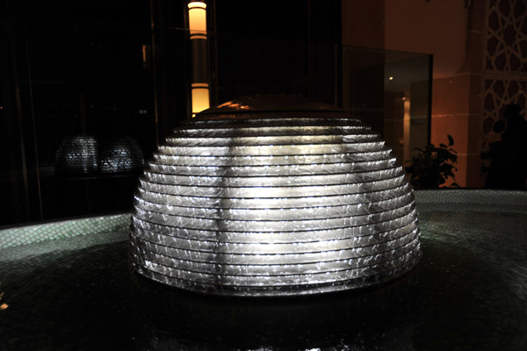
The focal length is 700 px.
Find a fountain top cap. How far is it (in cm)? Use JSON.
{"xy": [268, 105], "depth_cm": 310.2}
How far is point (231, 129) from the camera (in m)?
3.05
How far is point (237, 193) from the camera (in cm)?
295.4
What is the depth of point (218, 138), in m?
3.04
